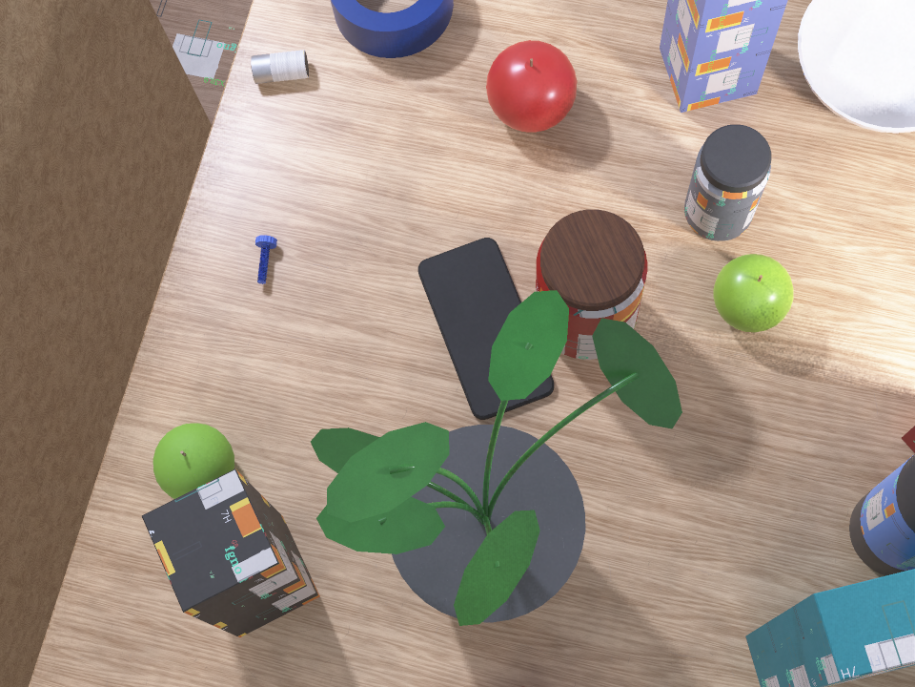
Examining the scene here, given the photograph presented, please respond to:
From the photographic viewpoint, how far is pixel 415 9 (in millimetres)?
1222

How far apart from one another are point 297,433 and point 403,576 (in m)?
0.221

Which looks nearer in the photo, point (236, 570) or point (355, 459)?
point (355, 459)

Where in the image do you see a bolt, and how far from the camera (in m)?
(264,255), 1.194 m

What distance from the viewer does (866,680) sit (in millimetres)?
1071

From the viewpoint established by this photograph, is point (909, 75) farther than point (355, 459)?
Yes

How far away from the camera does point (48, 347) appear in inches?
60.90

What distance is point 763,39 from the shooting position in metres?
1.133

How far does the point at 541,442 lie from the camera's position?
0.846 m

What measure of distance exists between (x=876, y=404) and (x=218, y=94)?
1.334 m

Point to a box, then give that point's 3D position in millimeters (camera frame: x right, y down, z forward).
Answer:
[230,555], at (-159, 148, 936)

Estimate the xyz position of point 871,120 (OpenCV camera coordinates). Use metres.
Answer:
(0.371, -0.199, 1.202)

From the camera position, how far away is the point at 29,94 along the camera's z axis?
1.371m

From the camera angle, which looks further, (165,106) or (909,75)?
(165,106)

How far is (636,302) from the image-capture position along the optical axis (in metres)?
1.069

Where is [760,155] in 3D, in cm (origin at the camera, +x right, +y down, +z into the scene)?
(24.5, -15.2, 108.5)

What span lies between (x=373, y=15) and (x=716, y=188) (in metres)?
0.358

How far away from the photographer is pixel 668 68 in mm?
1232

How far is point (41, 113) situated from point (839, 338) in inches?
33.01
